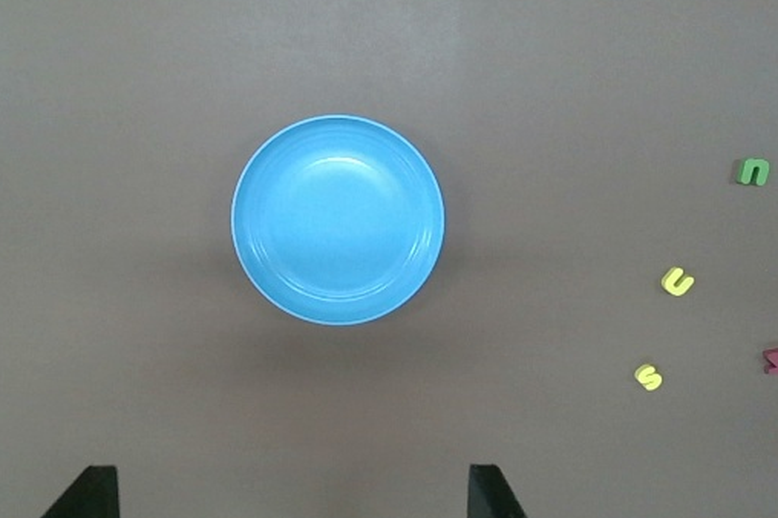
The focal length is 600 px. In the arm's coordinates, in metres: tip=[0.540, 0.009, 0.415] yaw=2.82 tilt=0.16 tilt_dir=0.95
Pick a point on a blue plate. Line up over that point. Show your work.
Blue plate: pixel (336, 201)
Spot straight below the gripper: (341, 214)
Offset right in the image: about -0.005 m
Offset up in the image: about 0.013 m
Image right, in the arm's axes = (cos(yaw), sin(yaw)) = (cos(2.82), sin(2.82)) = (-0.949, 0.316)
Image up, in the arm's axes = (-sin(yaw), cos(yaw)) = (-0.316, -0.949)
Move = offset right * image right + offset up * image up = -0.005 * (-0.949, 0.316) + 0.013 * (-0.316, -0.949) = (0.001, -0.014) m
New position = tip + move = (0.540, 0.009) + (0.001, -0.014) = (0.541, -0.005) m
Length of the move = sqrt(0.001^2 + (-0.014)^2) = 0.014 m
Lined up to begin with (within 0.02 m)? 0.014 < 0.02, so yes
